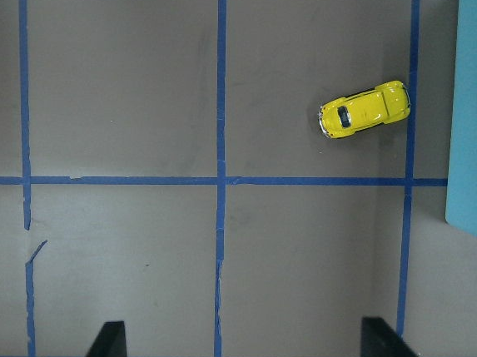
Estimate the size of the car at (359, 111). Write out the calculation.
Real span ≈ 10.8 cm
Opposite edges: (320, 124), (408, 96)
Span in pixels = √((408 - 320)² + (124 - 96)²) = 92 px
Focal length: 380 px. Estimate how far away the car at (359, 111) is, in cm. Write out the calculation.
Distance = focal length · real span / span in pixels = 380 · 10.8 / 92 = 44.6 cm
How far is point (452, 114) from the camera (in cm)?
46.9
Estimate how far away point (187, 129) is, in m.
0.482
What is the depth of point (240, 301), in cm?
50.3
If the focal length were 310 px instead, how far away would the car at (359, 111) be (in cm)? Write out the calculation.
Distance = focal length · real span / span in pixels = 310 · 10.8 / 92 = 36.4 cm
